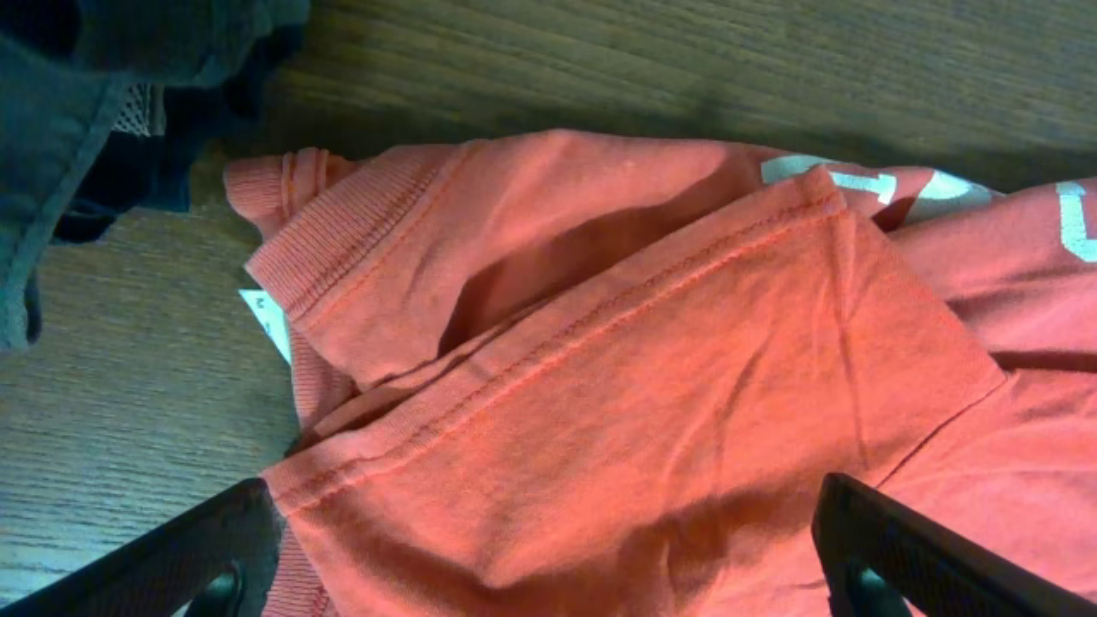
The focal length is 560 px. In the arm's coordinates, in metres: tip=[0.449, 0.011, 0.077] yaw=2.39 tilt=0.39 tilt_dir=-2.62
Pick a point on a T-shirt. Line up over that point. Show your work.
T-shirt: pixel (635, 328)
Going straight down, the gripper lands at: (519, 410)
Gap right in the image ≈ 0.033 m
Gap up in the image ≈ 0.024 m
Image right, in the arm's axes = (cos(yaw), sin(yaw)) = (cos(2.39), sin(2.39)) = (-0.731, 0.683)
Image up, in the arm's axes = (-sin(yaw), cos(yaw)) = (-0.683, -0.731)
Move = gap right × image right + gap up × image up = 0.033 × (-0.731, 0.683) + 0.024 × (-0.683, -0.731) = (-0.041, 0.005) m
Target = tip + move = (0.449, 0.011) + (-0.041, 0.005) = (0.408, 0.016) m
Length of the move = √((-0.041)² + 0.005²) = 0.041 m
Lined up to begin with (within 0.02 m)? 0.041 ≥ 0.02, so no
